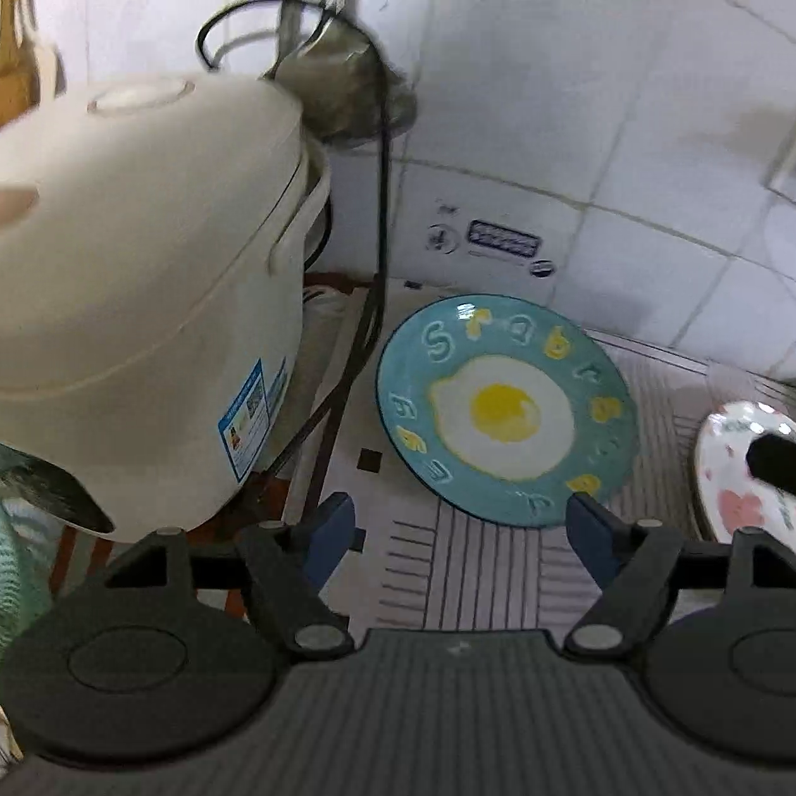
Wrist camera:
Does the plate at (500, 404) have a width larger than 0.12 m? Yes.
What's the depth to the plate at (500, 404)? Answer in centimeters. 36.8 cm.
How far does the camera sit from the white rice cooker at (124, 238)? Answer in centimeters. 12.7 cm.
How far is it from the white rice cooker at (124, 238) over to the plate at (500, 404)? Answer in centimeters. 29.0 cm.
